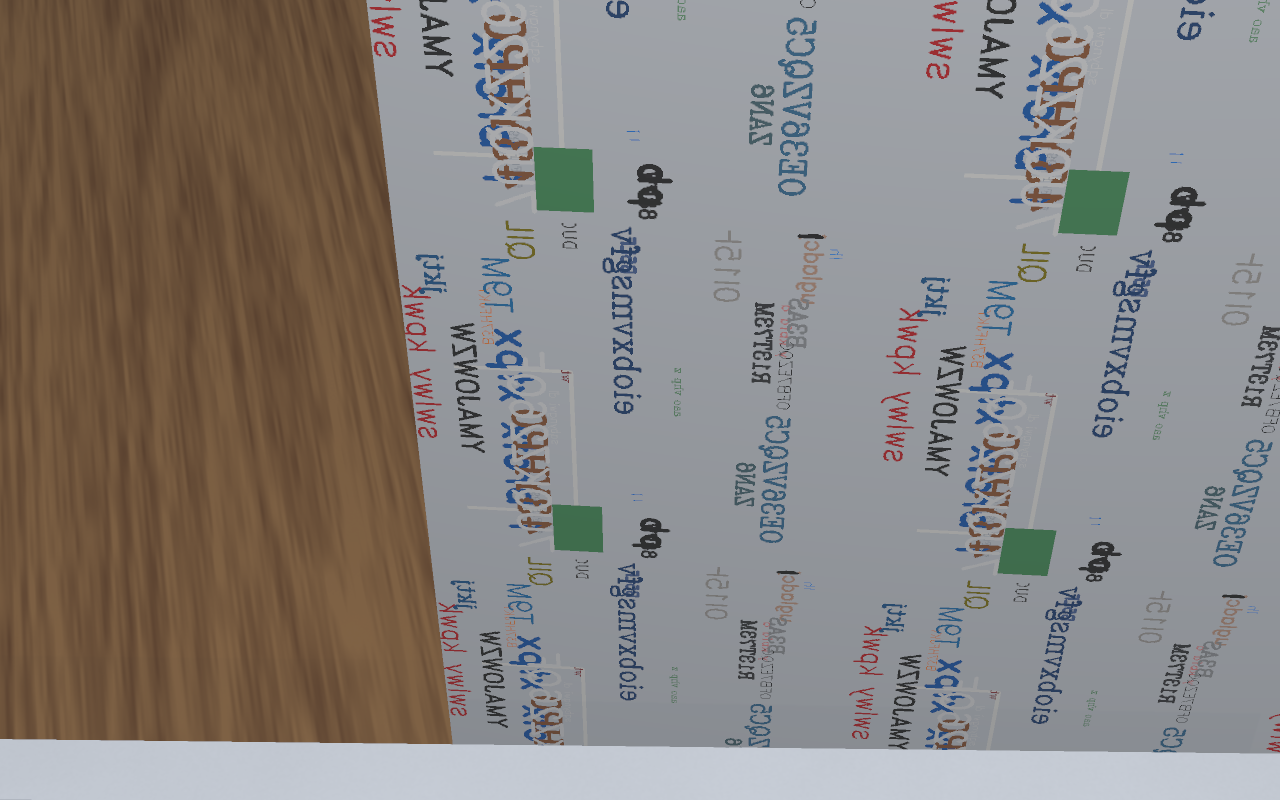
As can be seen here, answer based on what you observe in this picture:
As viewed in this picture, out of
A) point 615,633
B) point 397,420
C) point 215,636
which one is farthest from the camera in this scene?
point 397,420

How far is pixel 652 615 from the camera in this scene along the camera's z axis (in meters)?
0.426

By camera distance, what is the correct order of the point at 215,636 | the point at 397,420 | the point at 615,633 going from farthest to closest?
the point at 397,420 → the point at 215,636 → the point at 615,633

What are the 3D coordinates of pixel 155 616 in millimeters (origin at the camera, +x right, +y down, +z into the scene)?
(-138, 62, 595)

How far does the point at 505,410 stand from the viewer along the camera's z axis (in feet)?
1.269

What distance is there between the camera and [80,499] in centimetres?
62.7

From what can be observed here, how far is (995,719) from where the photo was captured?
0.442 meters

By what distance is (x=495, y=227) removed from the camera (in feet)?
1.167

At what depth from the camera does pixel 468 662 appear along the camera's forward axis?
442 mm

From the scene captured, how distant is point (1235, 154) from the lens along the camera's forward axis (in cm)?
33.3

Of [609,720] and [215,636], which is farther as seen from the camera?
[215,636]

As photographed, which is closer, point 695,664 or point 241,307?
point 695,664

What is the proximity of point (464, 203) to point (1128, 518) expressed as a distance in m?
0.141

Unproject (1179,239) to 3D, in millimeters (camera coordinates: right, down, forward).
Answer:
(90, -27, 346)

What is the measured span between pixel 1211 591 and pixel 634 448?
11.8 cm

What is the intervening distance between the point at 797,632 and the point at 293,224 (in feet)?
1.134

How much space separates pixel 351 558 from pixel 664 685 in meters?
0.191

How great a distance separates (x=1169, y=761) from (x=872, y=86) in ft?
0.410

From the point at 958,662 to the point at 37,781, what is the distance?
0.606ft

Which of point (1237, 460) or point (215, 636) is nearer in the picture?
point (1237, 460)

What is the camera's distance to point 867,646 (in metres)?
0.428

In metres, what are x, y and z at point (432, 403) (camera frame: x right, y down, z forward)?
(-0.039, 0.001, 0.387)

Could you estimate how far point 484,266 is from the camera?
362mm
